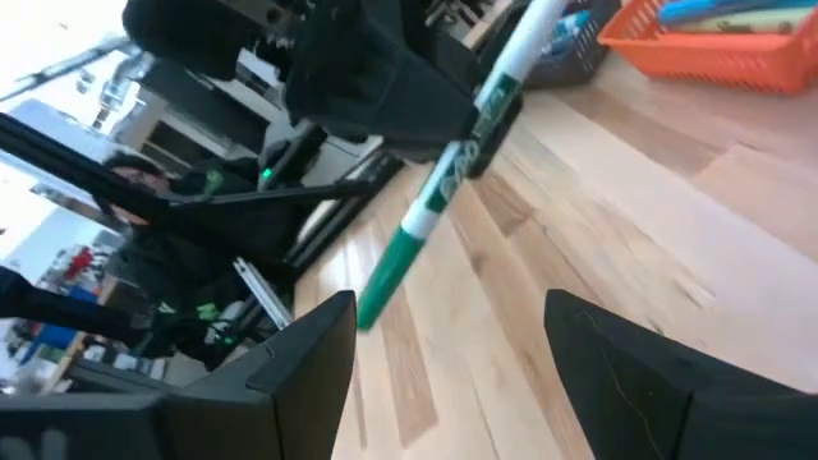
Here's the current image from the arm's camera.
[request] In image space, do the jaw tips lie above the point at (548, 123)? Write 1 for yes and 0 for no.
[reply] 0
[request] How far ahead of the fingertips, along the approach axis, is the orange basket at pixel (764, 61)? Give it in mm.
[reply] about 174 mm
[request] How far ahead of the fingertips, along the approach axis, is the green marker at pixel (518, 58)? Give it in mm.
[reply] about 41 mm
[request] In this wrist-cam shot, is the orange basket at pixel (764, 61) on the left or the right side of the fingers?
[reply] right
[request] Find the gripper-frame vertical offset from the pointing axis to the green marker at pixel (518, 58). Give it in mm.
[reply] up 61 mm
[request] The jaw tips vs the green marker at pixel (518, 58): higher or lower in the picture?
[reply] lower
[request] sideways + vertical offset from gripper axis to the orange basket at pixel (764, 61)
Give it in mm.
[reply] right 204 mm; up 65 mm
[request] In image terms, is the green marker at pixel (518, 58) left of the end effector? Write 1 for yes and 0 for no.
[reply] 0
